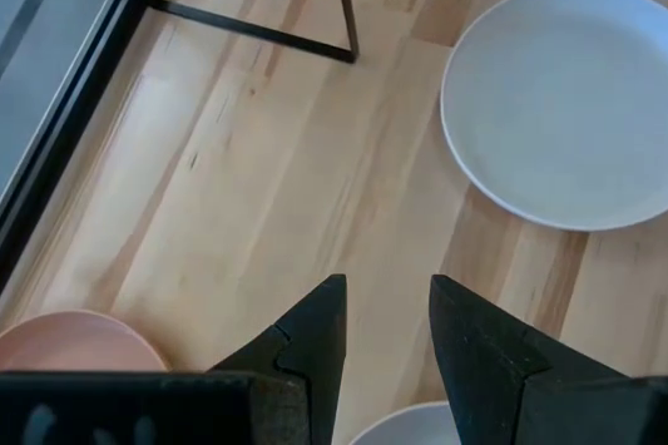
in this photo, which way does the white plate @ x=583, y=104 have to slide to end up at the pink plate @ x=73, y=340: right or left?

Left

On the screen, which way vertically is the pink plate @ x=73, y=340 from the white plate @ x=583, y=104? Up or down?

Down

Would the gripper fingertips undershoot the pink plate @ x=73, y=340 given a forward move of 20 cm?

Nope

